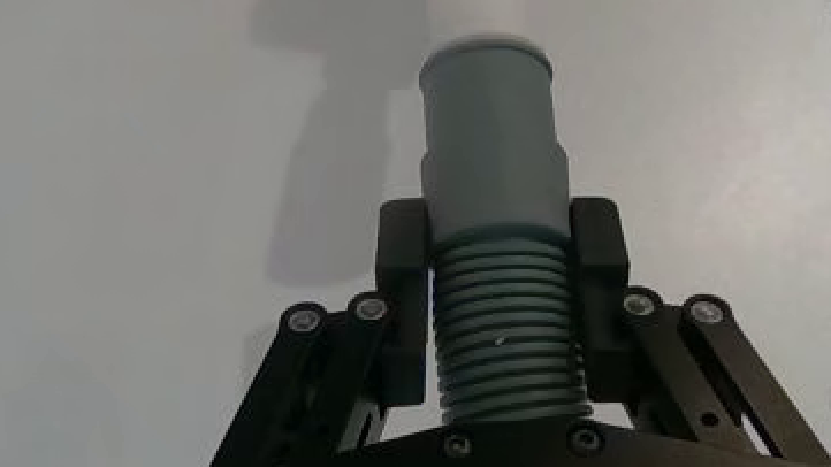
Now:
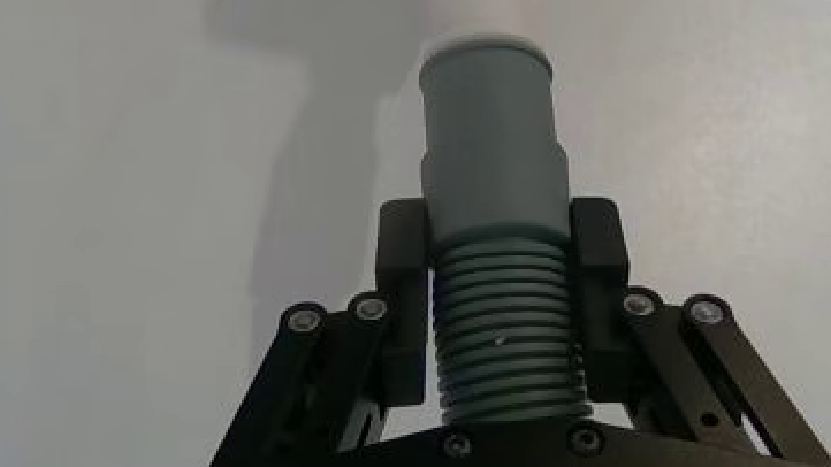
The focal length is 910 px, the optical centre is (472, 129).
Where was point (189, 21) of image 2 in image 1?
[214, 12]
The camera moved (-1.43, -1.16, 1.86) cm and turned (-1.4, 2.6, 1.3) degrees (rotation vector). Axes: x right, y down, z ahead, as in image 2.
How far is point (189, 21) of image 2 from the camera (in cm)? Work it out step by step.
Same point in image 1: (214, 12)
Lens distortion: small
Without the rotation = (214, 12) rotated by (1.4, -2.6, -1.3) degrees = (165, -6)
Disparity in y = -6 - 21 = -27 px
Pixels from centre = -6 - 129 = -135 px
Depth = (focal length * move down - pixels from centre * move ahead) / disparity = (910 * (-1.16) - (-135) * 1.86) / (-27) = (-1055.6 - (-251.1)) / (-27) = -804.5 / (-27) = 29.8 cm
